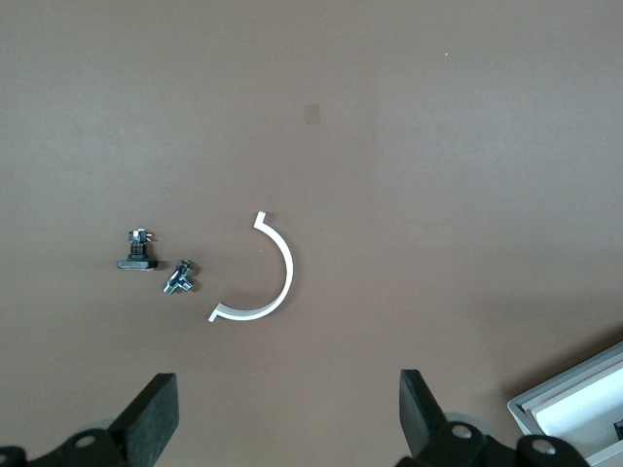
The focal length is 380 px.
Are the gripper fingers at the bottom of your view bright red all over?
No, the gripper fingers are black.
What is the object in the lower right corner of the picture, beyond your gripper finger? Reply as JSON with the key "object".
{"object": "light-coloured open tray or box"}
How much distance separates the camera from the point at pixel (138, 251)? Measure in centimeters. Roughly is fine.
Roughly 59cm.
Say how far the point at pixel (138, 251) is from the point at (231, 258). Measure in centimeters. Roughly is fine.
Roughly 14cm.
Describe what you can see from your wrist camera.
A plain brownish-grey surface fills most of the view, with a curved white piece and two small dark, shiny fittings lying near the middle left. Two black gripper fingers reach in from the bottom edge. Part of a pale container shows at the lower right.
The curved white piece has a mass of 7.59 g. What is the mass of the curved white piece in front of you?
7.59 g
